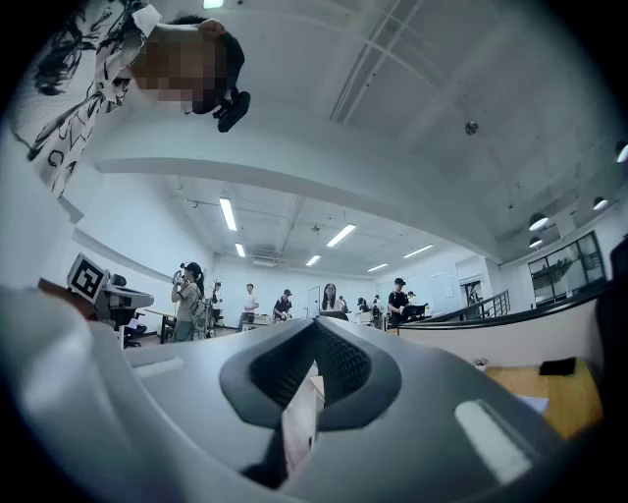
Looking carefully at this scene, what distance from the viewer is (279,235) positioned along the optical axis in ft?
15.615

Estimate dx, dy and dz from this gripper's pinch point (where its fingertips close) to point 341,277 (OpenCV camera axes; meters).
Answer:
(1.093, 1.217, 5.778)

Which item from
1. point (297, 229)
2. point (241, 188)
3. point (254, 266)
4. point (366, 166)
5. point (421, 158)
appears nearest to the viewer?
point (366, 166)

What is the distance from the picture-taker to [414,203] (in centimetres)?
160.7

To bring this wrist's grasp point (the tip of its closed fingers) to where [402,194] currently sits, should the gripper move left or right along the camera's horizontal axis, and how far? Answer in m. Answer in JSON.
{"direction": "right", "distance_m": 1.055}

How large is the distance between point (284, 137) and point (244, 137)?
37.6cm

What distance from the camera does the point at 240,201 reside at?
3.169 meters

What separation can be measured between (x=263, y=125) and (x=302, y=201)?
2.026 m

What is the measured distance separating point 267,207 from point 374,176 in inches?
104.40

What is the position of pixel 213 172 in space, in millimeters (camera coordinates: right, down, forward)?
(-844, -612, 1022)

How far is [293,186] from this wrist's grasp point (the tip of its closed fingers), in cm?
125.8

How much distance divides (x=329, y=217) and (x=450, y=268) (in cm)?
439.2

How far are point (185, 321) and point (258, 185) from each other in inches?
65.73

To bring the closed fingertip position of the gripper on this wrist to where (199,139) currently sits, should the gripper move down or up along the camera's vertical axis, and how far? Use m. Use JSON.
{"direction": "up", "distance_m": 1.000}

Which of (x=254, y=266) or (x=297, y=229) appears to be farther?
(x=254, y=266)

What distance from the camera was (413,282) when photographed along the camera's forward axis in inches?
195.79

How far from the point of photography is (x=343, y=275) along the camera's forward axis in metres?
5.814

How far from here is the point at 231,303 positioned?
177.25 inches

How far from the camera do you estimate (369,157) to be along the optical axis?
5.248ft

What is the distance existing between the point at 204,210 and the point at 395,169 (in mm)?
4199

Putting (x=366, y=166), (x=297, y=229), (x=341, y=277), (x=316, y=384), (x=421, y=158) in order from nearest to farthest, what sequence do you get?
1. (x=316, y=384)
2. (x=366, y=166)
3. (x=421, y=158)
4. (x=297, y=229)
5. (x=341, y=277)

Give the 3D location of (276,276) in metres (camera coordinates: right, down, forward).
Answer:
(-1.417, 1.109, 5.265)

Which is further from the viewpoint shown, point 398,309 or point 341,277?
point 341,277

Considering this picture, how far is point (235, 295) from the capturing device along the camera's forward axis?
4.650 m

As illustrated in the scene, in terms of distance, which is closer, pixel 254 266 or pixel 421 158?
pixel 421 158

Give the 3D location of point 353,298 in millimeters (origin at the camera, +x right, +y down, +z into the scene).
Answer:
(1568, 2114, 5754)

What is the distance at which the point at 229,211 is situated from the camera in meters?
2.645
